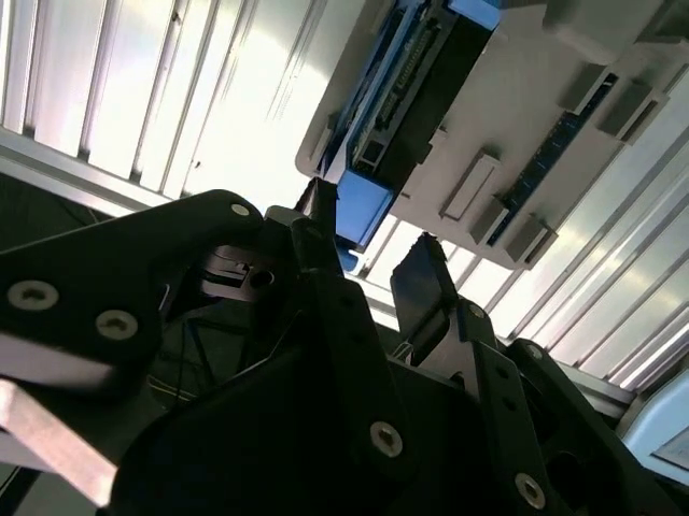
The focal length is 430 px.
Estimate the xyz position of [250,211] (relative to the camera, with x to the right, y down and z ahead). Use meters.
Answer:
(-0.023, -0.011, 0.108)

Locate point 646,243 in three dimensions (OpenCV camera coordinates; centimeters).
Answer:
(25.5, -1.1, 35.5)

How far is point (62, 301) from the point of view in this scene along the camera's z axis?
0.06 metres

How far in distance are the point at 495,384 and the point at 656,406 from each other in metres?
0.43

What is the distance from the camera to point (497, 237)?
0.32m

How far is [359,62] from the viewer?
287 millimetres

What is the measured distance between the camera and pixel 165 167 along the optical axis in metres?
0.33

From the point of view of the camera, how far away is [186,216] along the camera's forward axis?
9.4cm

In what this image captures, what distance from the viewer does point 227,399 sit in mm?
67

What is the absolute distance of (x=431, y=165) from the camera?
315mm

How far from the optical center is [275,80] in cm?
29.6

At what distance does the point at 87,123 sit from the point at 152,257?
0.29 m

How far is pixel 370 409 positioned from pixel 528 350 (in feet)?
0.22

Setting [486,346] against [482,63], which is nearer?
[486,346]

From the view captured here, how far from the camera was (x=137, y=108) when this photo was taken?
30.5 centimetres

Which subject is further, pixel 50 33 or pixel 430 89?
pixel 50 33

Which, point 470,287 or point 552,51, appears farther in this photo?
point 470,287

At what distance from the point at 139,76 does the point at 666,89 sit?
36.9 cm

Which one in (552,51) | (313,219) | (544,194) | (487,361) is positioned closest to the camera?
(487,361)

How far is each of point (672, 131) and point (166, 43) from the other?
36.6 centimetres

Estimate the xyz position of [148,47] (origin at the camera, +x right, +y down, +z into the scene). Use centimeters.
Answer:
(-13.1, -14.1, 28.5)

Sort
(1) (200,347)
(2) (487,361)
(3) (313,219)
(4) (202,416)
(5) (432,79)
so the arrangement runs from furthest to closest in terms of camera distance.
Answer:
(1) (200,347) > (5) (432,79) > (3) (313,219) > (2) (487,361) > (4) (202,416)

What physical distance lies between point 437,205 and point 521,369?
0.23 m
